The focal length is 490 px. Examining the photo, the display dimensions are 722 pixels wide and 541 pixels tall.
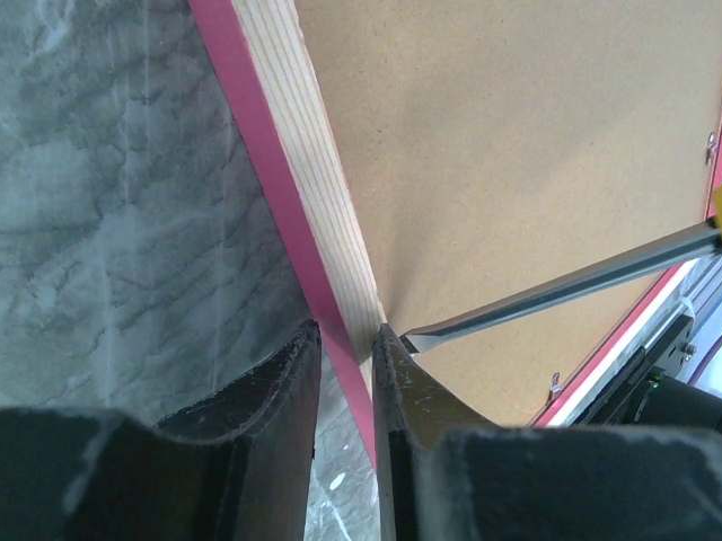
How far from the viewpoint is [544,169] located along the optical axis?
200 mm

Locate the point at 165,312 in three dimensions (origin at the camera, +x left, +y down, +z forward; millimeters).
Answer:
(50, 11, 125)

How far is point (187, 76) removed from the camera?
0.11 meters

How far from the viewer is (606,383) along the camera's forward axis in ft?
1.23

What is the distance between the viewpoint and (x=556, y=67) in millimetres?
184

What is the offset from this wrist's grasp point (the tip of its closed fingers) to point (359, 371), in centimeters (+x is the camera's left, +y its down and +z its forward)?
(-0.4, 1.4, 0.9)

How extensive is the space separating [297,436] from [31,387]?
0.06 metres

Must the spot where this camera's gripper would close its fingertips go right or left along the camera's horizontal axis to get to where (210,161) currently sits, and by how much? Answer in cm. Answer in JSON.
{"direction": "left", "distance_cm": 3.3}

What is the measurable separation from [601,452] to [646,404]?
0.43m

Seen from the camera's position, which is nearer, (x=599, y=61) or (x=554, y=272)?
(x=599, y=61)

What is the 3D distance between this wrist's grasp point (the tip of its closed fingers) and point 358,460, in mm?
76

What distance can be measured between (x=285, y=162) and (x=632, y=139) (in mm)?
202

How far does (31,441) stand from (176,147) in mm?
93

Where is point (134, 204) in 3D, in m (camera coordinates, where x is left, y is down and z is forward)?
(0.052, -0.015, 0.112)

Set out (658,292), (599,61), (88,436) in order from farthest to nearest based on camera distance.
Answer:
(658,292) > (599,61) > (88,436)

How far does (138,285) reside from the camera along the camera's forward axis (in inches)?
4.67

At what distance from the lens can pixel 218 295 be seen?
0.438 ft

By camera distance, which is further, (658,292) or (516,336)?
(658,292)

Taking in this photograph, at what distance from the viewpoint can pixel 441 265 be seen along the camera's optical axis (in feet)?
0.58

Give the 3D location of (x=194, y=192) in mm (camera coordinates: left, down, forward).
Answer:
(41, -19, 121)

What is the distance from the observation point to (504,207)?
190 mm

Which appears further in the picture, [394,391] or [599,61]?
[599,61]

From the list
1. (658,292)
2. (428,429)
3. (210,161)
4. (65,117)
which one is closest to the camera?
(428,429)

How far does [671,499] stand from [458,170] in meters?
0.14

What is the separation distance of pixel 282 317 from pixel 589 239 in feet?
0.56

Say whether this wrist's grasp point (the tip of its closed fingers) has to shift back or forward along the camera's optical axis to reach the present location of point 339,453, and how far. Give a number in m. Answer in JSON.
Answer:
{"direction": "forward", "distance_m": 0.039}

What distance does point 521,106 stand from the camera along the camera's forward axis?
17.8cm
